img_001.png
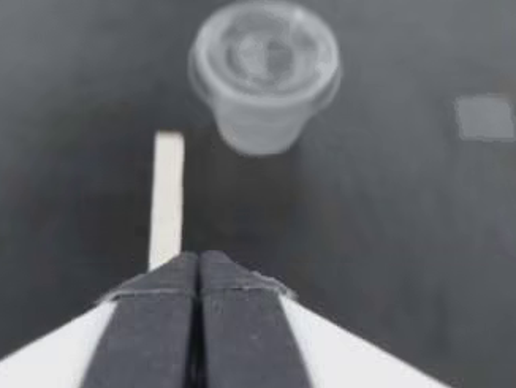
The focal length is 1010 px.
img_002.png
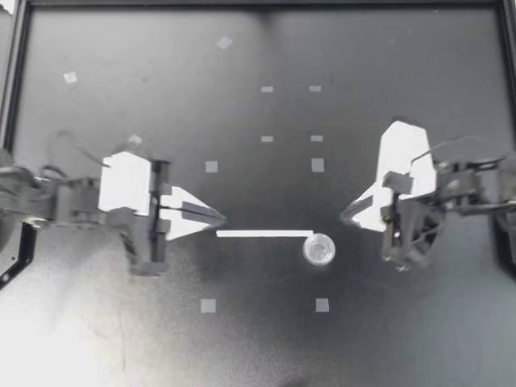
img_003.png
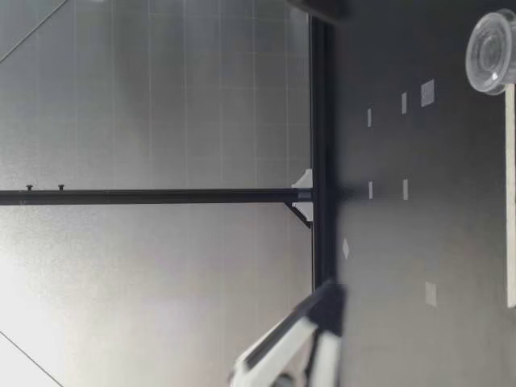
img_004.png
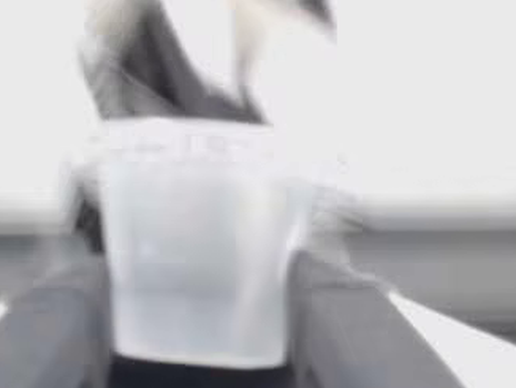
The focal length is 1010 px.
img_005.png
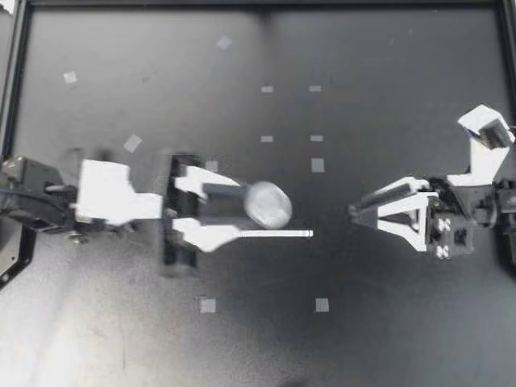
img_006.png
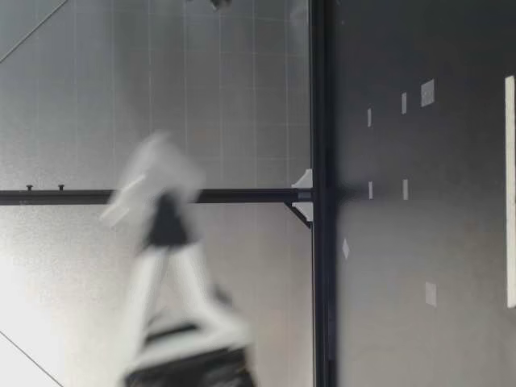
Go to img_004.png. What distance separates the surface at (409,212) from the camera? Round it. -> 91 centimetres
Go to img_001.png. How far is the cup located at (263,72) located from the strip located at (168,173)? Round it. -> 5 centimetres
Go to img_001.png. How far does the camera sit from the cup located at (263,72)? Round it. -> 30 centimetres
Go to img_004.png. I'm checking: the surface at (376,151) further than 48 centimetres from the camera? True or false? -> True
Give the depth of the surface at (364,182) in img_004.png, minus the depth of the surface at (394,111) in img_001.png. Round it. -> 57 centimetres
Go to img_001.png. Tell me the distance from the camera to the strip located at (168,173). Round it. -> 32 centimetres
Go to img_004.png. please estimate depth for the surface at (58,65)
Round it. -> 86 centimetres
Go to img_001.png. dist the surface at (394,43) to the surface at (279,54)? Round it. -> 7 centimetres
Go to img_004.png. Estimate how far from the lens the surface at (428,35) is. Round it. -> 86 centimetres
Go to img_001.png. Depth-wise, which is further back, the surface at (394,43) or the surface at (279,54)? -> The surface at (394,43)
